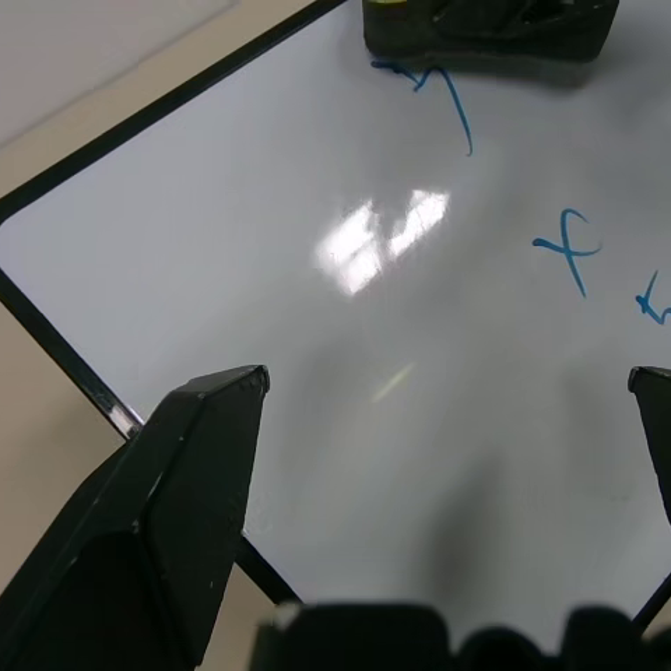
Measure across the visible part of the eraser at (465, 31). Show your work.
Actual size: about 7.2 cm
Endpoints: (364, 31), (608, 31)
Apparent size = 608 - 364 = 244 px
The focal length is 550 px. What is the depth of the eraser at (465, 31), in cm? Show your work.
Depth = focal length * actual size / apparent size = 550 * 7.2 / 244 = 16.2 cm
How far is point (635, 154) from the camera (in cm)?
18.3
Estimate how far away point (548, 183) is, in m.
0.174
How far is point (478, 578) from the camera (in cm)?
15.4
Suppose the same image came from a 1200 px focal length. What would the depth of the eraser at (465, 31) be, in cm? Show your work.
Depth = focal length * actual size / apparent size = 1200 * 7.2 / 244 = 35.4 cm
